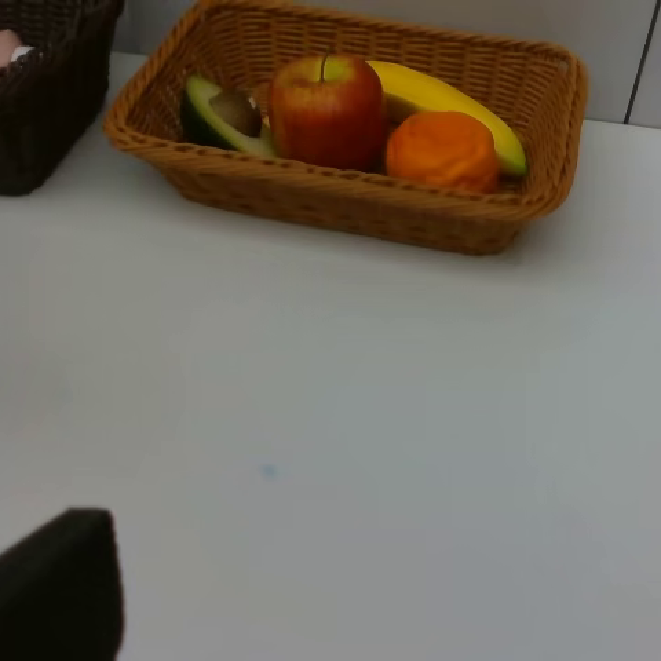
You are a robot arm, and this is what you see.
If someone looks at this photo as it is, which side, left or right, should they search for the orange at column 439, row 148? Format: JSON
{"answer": "right"}

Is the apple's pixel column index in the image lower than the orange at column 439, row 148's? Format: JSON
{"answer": "yes"}

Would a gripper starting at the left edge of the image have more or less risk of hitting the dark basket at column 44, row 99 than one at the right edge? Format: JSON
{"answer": "more"}

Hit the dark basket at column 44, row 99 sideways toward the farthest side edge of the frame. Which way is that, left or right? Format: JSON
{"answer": "right"}

